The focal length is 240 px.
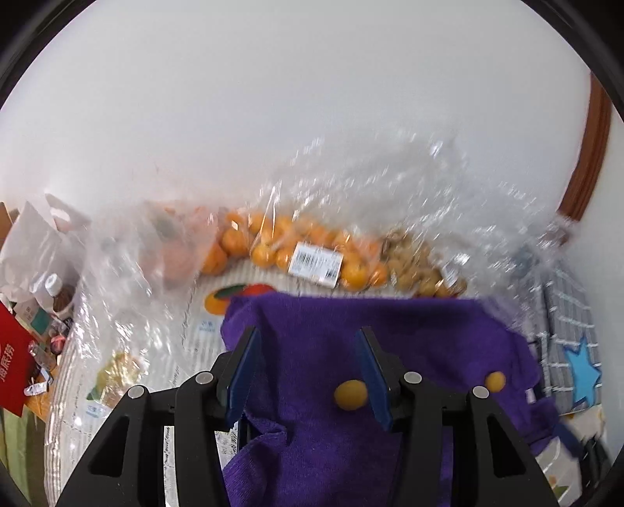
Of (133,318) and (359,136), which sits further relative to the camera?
(359,136)

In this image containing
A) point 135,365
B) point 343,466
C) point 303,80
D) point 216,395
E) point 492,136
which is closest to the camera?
point 216,395

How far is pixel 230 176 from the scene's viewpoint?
309mm

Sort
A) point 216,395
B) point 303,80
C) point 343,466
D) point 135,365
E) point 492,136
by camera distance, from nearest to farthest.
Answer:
point 216,395 < point 343,466 < point 135,365 < point 303,80 < point 492,136

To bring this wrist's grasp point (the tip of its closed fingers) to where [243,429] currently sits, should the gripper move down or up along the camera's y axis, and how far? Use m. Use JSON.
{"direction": "down", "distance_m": 0.078}

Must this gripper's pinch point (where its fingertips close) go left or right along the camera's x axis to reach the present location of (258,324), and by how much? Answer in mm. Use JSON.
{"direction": "left", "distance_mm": 43}

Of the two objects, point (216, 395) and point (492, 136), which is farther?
point (492, 136)

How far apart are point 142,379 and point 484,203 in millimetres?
428

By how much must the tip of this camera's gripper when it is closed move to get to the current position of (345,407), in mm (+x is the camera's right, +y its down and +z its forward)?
(31, 79, 44)

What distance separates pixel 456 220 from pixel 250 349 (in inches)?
11.20

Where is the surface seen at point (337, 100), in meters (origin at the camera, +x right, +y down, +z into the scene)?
(0.037, -0.216, 0.248)

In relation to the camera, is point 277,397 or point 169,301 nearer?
point 277,397

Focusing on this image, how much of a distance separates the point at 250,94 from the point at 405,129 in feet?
0.695

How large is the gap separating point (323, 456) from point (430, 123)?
412 millimetres

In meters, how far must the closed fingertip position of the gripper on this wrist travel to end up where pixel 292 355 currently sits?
0.095

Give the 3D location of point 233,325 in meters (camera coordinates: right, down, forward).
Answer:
(-0.069, 0.050, 0.209)

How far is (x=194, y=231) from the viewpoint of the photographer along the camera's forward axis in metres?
0.251

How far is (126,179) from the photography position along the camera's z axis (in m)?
0.285

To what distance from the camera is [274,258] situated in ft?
0.931

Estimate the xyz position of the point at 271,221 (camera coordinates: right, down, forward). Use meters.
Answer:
(-0.045, -0.060, 0.284)

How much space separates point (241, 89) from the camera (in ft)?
0.747

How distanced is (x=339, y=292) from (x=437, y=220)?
0.157 m

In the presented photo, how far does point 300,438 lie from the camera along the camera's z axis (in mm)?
160

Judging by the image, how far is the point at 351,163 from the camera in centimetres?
26.3

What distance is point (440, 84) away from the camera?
0.720 ft

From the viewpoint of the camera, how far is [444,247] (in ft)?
0.868

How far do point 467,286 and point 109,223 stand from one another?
435 mm
